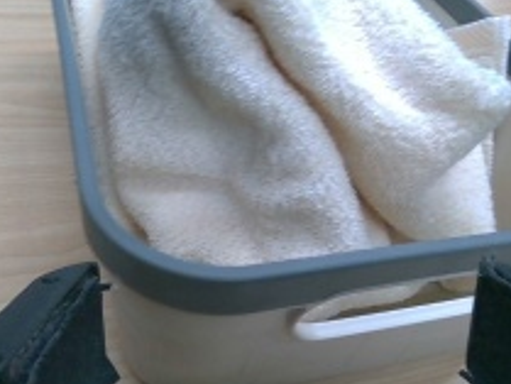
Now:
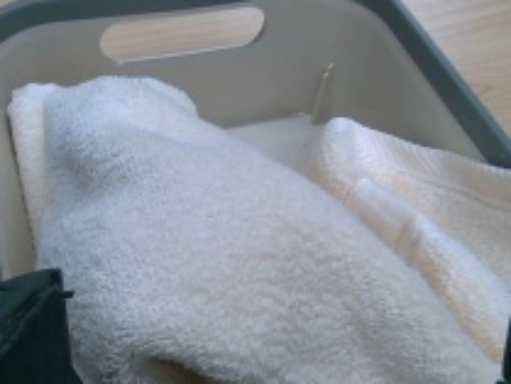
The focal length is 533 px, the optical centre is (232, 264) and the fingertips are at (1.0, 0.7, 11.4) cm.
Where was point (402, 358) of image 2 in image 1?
[398, 46]
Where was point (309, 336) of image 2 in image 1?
[330, 13]
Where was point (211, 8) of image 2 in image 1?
out of view
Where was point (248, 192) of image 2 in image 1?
out of view
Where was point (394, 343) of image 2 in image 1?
[393, 35]
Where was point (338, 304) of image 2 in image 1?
[351, 7]
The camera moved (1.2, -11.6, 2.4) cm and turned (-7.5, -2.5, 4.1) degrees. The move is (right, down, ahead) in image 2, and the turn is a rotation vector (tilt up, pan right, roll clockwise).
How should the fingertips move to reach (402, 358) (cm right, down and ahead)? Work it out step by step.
Match in image 1: (398, 46)
Lens distortion: small
Corrected for the turn = (398, 46) rotated by (7.5, 2.5, -4.1) degrees = (416, -58)
Parallax in y = -58 − 358 = -416 px
Pixels from centre = -58 − 264 = -322 px
Depth = (focal length × move down − pixels from centre × move ahead) ÷ parallax = (533 × (-11.6) − (-322) × 2.4) ÷ (-416) = (-6182.8 − (-772.8)) ÷ (-416) = -5410 ÷ (-416) = 13.0 cm
Right of the camera = (x − centre x) × depth ÷ focal length = (402 − 232) × 13.0 ÷ 533 = 4.1 cm
Down from the camera = (y − centre y) × depth ÷ focal length = (358 − 264) × 13.0 ÷ 533 = 2.3 cm
From the fingertips = (right, down, depth) − fingertips = (4.1, 2.3, 13.0) − (1.0, 0.7, 11.4) = (3.1, 1.6, 1.6) cm
Would closing now pinch that exact spot? no
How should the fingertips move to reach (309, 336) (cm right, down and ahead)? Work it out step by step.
Match in image 1: (330, 13)
Lens distortion: small
Corrected for the turn = (330, 13) rotated by (7.5, 2.5, -4.1) degrees = (340, -89)
Parallax in y = -89 − 336 = -425 px
Pixels from centre = -89 − 264 = -353 px
Depth = (focal length × move down − pixels from centre × move ahead) ÷ parallax = (533 × (-11.6) − (-353) × 2.4) ÷ (-425) = (-6182.8 − (-847.2)) ÷ (-425) = -5335.6 ÷ (-425) = 12.6 cm
Right of the camera = (x − centre x) × depth ÷ focal length = (309 − 232) × 12.6 ÷ 533 = 1.8 cm
Down from the camera = (y − centre y) × depth ÷ focal length = (336 − 264) × 12.6 ÷ 533 = 1.7 cm
From the fingertips = (right, down, depth) − fingertips = (1.8, 1.7, 12.6) − (1.0, 0.7, 11.4) = (0.8, 1.0, 1.2) cm
Would closing now pinch that exact spot? maybe
